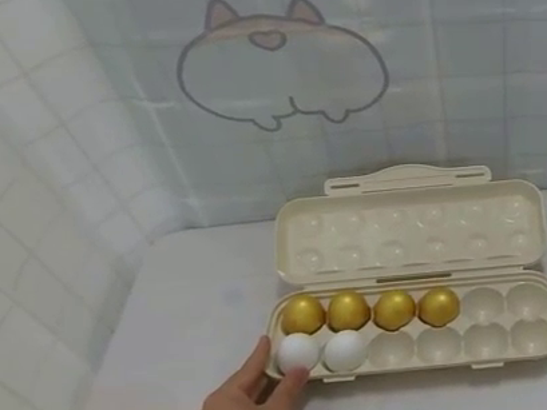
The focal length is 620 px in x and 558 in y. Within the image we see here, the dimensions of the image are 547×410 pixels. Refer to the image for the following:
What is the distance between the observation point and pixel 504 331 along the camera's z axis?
23.98 inches

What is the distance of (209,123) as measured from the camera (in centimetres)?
74.3

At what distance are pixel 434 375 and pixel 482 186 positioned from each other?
23.2 cm

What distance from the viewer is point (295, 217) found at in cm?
73.9

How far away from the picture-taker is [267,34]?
2.075 ft

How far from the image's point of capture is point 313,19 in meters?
0.61

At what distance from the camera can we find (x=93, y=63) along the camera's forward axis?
72.3cm

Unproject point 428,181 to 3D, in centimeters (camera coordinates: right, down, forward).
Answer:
(16.8, -2.8, 69.1)

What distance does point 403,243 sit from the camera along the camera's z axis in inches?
27.70

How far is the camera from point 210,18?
2.073 ft

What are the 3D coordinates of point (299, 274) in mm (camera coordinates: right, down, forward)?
(28, 85, 716)

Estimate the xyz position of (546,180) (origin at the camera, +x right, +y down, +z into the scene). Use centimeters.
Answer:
(33.8, -3.2, 74.0)

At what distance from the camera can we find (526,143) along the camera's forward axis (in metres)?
0.70
